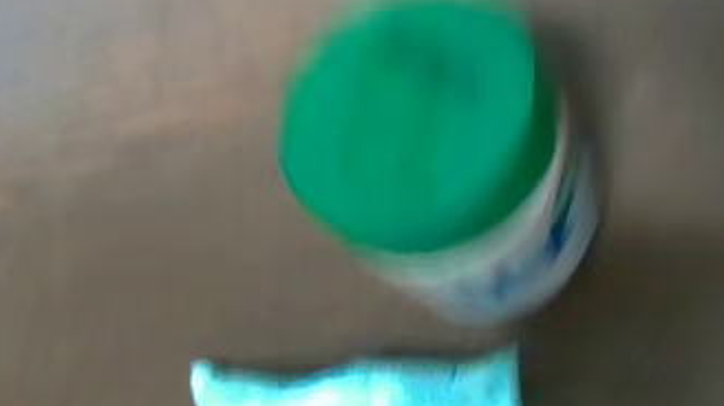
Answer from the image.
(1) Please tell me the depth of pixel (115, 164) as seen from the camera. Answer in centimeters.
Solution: 33.1 cm
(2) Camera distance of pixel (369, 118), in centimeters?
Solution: 17.3 cm
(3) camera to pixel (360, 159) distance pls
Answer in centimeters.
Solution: 17.0 cm
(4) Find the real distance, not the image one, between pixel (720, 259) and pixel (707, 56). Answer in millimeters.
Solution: 65 mm
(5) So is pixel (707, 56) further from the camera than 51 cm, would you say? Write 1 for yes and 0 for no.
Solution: 0
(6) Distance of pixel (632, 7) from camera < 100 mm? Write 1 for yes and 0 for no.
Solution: 0
